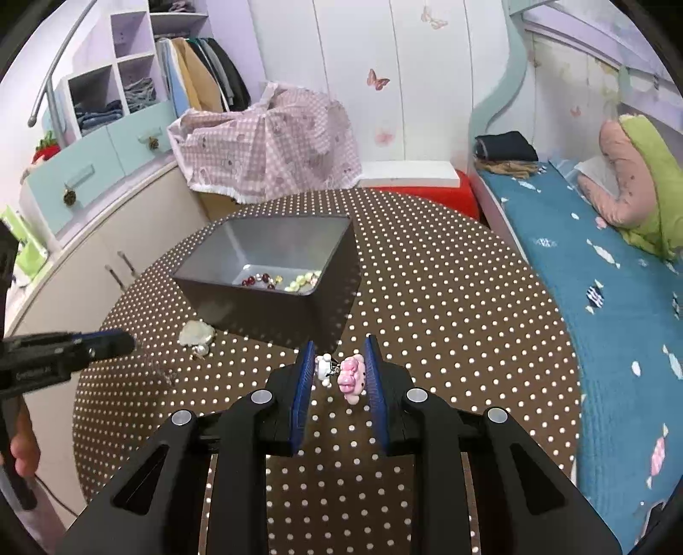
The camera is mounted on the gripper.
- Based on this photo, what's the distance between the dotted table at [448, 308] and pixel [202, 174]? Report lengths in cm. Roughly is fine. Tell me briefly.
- Just about 102 cm.
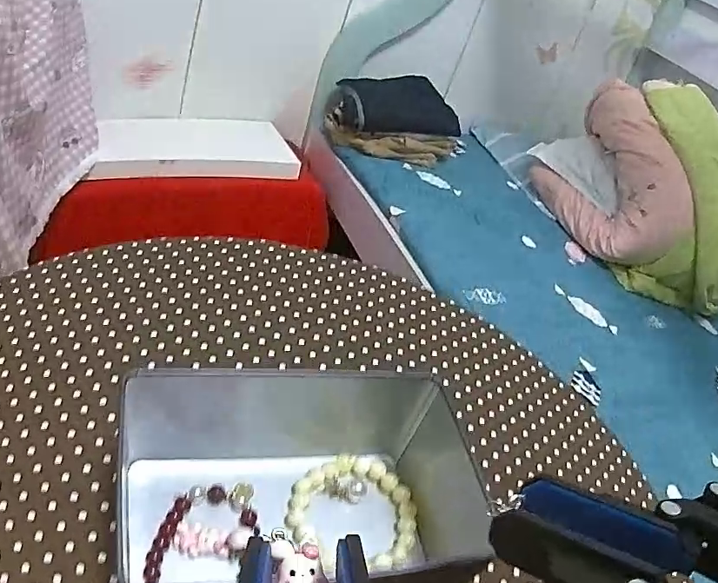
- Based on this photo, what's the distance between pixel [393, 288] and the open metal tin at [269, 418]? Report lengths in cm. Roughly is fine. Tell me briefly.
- Just about 21 cm.
